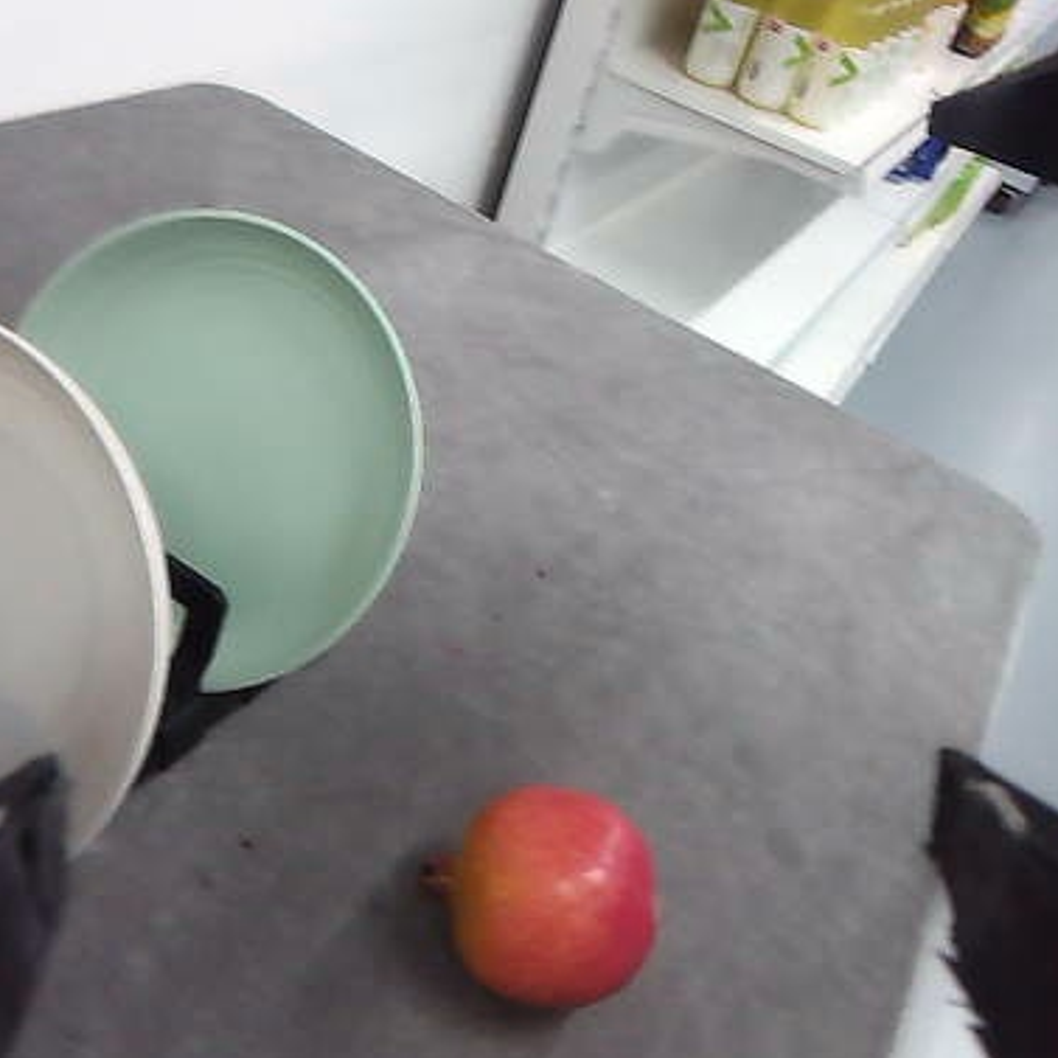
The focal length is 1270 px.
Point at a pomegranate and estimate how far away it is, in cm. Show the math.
Pixel: (548, 882)
Edge pixels: (503, 798), (602, 997)
Apparent size = √((602 − 503)² + (997 − 798)²) = 222 px
Actual size ≈ 7.8 cm
Depth = focal length × actual size / apparent size = 1270 × 7.8 / 222 = 44.6 cm
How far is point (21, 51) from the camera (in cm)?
95.4
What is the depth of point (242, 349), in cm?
55.7
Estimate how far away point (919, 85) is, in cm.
199.0
